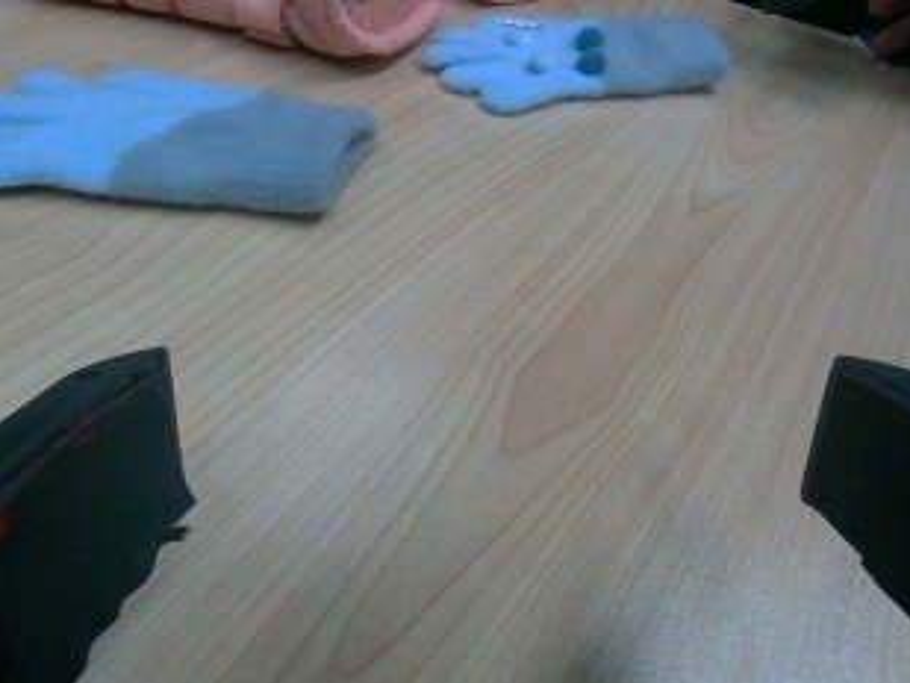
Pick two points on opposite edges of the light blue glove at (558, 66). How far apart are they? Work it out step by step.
Actual span ≈ 13.1 cm
Edge pixels: (428, 66), (725, 66)
Apparent span = 725 − 428 = 297 px
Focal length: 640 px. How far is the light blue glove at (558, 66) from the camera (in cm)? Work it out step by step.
Distance = focal length × actual span / apparent span = 640 × 13.1 / 297 = 28.2 cm
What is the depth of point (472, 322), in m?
0.174
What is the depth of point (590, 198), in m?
0.222
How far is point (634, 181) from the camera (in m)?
0.233
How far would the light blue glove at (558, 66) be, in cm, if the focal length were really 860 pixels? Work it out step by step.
Distance = focal length × actual span / apparent span = 860 × 13.1 / 297 = 37.9 cm
